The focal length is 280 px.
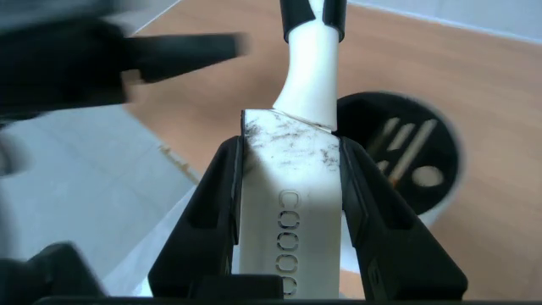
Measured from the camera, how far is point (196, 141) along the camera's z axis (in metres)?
0.618

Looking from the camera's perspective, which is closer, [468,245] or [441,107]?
[468,245]

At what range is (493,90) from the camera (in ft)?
1.655

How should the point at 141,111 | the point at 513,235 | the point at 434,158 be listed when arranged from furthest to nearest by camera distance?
the point at 141,111
the point at 513,235
the point at 434,158

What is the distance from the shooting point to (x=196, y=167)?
22.33 inches

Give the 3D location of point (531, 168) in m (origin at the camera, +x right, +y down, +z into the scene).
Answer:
(0.398, 0.024, 0.414)

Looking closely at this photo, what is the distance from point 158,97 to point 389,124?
65.0cm

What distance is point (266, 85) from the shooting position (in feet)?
2.189

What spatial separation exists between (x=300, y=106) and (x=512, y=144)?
0.493 metres

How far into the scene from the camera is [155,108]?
2.391ft

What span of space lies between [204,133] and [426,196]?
48.9cm

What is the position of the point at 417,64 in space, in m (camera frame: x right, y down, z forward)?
(0.321, -0.188, 0.588)

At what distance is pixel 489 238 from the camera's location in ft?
1.235

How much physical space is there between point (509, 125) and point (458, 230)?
0.217 meters

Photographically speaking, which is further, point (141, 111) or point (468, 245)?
point (141, 111)

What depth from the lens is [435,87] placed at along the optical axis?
54.3 centimetres

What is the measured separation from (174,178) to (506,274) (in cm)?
140.7

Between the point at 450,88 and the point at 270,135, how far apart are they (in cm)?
55.0

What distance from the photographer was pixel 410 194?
236 millimetres

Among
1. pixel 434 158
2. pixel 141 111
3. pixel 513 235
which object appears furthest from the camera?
pixel 141 111

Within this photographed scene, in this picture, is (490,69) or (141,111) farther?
(141,111)

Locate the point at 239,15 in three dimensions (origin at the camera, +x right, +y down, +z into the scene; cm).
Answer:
(-9.6, -44.8, 90.1)

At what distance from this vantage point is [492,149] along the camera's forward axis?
0.444 m
